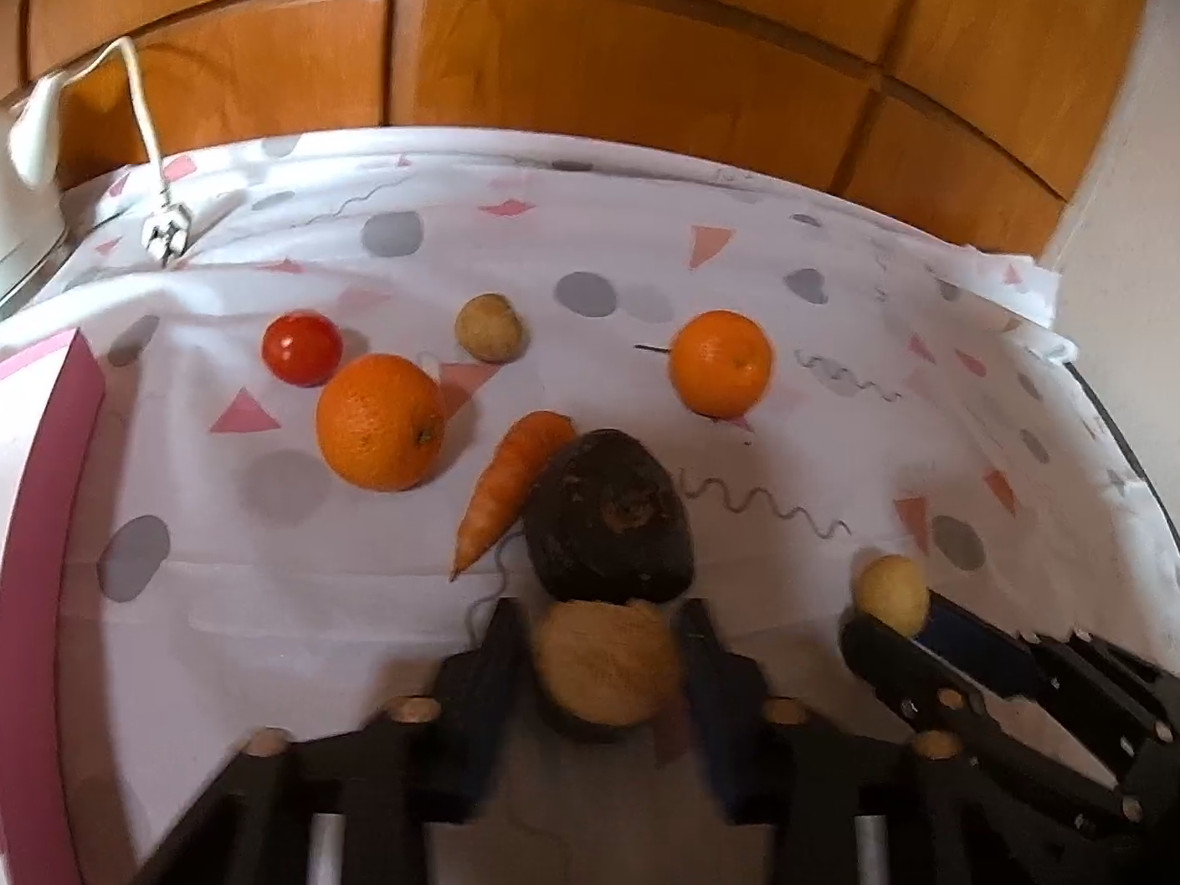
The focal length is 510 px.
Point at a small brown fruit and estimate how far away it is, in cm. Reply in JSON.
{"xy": [487, 325], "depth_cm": 17.8}
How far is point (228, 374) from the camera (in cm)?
15.5
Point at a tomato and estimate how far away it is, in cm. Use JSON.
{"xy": [300, 347], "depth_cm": 15.1}
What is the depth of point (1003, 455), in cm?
23.3
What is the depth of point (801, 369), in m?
0.233
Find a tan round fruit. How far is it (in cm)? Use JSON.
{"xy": [605, 658], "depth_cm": 10.3}
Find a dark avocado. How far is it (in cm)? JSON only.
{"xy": [609, 516], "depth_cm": 12.8}
